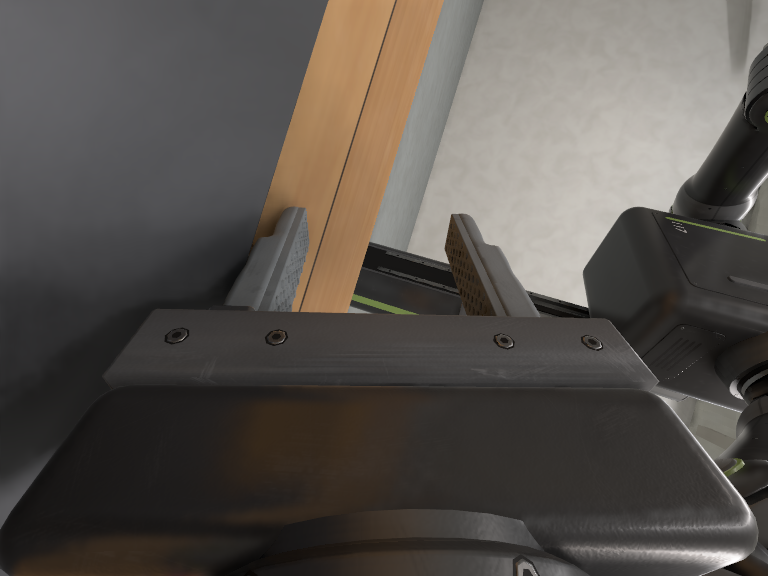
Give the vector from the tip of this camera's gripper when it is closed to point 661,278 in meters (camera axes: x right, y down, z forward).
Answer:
(0.398, 0.015, 0.309)

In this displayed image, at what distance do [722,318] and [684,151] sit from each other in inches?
291.51

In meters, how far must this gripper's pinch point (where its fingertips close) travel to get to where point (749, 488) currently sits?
0.236

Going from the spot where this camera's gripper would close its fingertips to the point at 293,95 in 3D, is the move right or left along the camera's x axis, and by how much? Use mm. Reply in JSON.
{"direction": "left", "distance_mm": 30}

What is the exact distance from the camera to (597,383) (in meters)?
0.068

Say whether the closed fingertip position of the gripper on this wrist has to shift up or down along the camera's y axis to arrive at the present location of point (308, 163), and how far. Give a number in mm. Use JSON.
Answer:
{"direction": "up", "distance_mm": 32}

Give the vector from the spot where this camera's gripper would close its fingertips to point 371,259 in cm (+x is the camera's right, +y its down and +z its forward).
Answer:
(-2.5, -3.5, 57.8)

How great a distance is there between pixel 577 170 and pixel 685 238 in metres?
6.446

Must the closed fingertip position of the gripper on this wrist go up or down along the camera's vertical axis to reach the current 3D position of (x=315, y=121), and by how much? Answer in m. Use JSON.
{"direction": "up", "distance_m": 0.050}

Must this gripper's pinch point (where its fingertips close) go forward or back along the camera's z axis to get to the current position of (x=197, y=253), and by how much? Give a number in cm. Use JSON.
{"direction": "back", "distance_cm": 6.4}

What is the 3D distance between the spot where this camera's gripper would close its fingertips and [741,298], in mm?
555

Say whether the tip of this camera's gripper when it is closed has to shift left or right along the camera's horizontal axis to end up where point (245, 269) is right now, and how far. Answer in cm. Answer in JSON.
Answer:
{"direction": "left", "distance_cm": 4.4}

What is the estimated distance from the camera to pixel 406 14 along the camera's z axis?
9.08 inches

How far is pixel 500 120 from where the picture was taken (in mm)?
6163

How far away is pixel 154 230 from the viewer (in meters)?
0.082

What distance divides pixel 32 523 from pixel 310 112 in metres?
0.153

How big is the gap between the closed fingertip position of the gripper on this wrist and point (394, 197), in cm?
391.8

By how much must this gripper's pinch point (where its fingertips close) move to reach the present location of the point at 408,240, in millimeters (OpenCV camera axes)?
(456, -851, 5944)

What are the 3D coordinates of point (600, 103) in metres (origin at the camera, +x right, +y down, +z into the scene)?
(3.875, -3.302, 5.900)

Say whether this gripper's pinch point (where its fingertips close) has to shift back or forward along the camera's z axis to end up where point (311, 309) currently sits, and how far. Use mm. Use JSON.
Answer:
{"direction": "forward", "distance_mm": 61}
